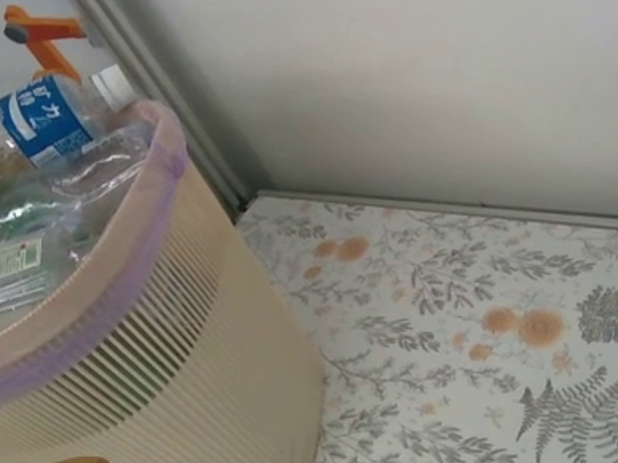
Query: To tow the bin at pixel (166,363) closer to the centre of the photo, which side of it should the rope be tied to, left or right?
Result: right
Query: Rotating the image by a full turn, which half holds the blue label at pixel (39,117), left or right?
Result: left
